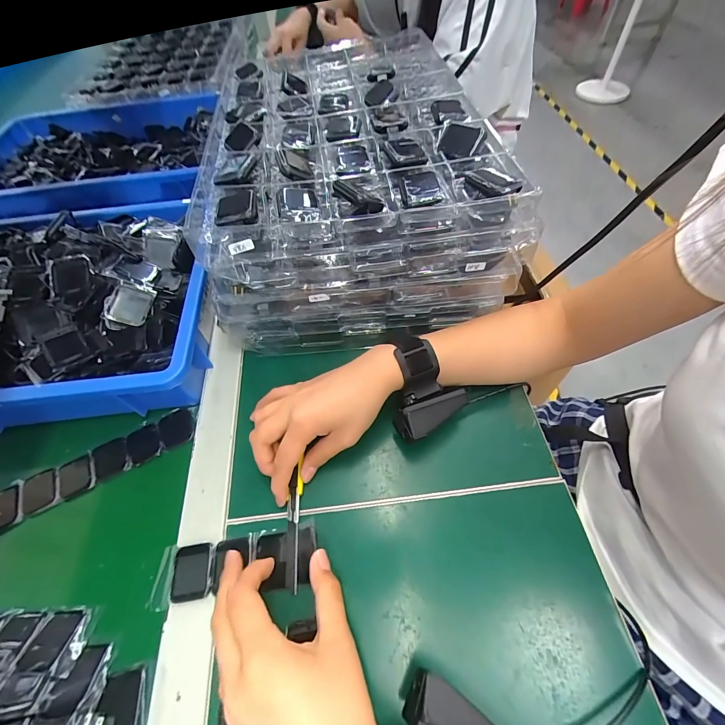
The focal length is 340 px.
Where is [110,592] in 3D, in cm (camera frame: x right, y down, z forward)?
(-21.1, 19.2, 28.8)

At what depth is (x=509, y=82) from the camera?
68.5cm

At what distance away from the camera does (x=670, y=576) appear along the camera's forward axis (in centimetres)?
31.3

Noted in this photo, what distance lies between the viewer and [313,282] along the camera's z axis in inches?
13.08

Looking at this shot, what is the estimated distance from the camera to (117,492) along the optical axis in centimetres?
33.0

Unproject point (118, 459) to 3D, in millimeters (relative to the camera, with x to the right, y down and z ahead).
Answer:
(-245, 98, 345)

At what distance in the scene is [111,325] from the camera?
1.101ft

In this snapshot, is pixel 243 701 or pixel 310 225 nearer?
pixel 243 701

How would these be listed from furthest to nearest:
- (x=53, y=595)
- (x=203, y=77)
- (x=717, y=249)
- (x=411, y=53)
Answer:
1. (x=203, y=77)
2. (x=411, y=53)
3. (x=53, y=595)
4. (x=717, y=249)

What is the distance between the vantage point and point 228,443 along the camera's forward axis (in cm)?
34.2

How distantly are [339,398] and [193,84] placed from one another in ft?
2.504

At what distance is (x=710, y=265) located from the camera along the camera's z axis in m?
0.232

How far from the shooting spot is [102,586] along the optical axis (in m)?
0.290

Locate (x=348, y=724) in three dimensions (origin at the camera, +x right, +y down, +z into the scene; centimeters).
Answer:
(-0.7, 18.9, 18.0)

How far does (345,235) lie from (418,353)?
4.74 inches

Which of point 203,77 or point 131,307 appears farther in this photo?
point 203,77

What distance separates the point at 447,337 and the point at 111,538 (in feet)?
1.176

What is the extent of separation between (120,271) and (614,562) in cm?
58.0

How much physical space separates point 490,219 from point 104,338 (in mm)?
377

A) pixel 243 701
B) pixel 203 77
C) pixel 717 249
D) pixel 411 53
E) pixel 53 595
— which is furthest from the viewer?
pixel 203 77

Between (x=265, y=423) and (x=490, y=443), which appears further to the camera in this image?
(x=490, y=443)

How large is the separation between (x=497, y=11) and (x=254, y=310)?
628 mm

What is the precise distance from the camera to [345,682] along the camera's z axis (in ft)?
0.639
